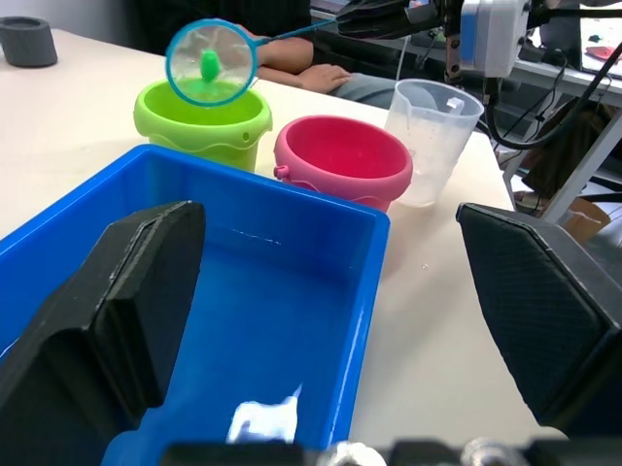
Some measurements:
Operator: Please give distance of the cup near <432, 141> from the point at <580, 172>. [cm] No need to be exact.
Robot: Roughly 98 cm
Operator: Please give distance of the point at <362, 198> from the point at <604, 141>. [cm] No need to be exact.
Robot: Roughly 111 cm
Operator: Please give distance of the point at <459, 20> from the point at <69, 226>. [cm] No need to be exact.
Robot: Roughly 28 cm
Operator: Please give distance of the point at <188, 162> from the point at <380, 219>. [cm] No need to be exact.
Robot: Roughly 15 cm
